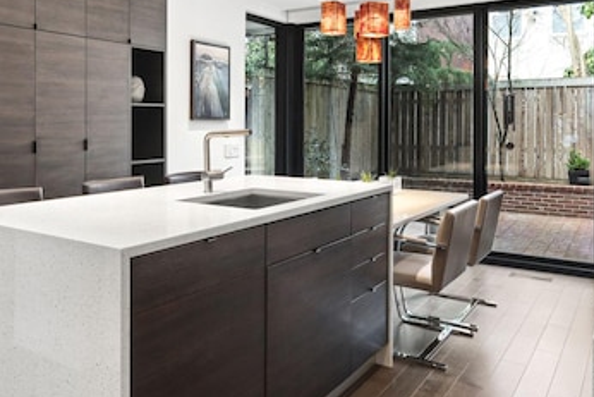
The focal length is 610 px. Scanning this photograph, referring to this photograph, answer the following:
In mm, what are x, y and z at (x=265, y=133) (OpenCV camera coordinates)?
(-359, -723, 6730)

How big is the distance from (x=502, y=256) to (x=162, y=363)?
15.5 feet

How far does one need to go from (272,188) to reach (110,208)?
96 centimetres

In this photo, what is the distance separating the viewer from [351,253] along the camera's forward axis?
2881mm

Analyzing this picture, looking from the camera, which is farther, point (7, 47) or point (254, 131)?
point (254, 131)

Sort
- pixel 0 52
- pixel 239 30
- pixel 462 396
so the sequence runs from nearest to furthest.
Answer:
1. pixel 462 396
2. pixel 0 52
3. pixel 239 30

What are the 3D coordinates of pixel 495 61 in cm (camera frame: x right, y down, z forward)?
(185, -130, 584)

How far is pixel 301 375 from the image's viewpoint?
2512mm

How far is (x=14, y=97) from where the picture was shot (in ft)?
12.3

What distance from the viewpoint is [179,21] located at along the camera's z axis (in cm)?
514

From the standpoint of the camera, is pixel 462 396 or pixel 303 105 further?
pixel 303 105

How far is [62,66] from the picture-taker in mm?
4054

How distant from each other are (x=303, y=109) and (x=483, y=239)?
336cm

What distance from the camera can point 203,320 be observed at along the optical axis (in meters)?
1.90

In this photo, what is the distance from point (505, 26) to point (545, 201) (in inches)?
65.3

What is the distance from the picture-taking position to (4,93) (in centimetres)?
369

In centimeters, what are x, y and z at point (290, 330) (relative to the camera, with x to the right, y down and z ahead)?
(-3, 51, 241)

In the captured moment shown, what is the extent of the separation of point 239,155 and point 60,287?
4.35 m

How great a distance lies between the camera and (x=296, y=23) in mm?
6772

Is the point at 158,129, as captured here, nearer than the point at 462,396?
No

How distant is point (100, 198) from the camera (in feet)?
8.68

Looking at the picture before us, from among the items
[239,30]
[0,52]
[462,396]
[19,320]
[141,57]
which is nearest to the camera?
[19,320]

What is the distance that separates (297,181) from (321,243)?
0.82 metres
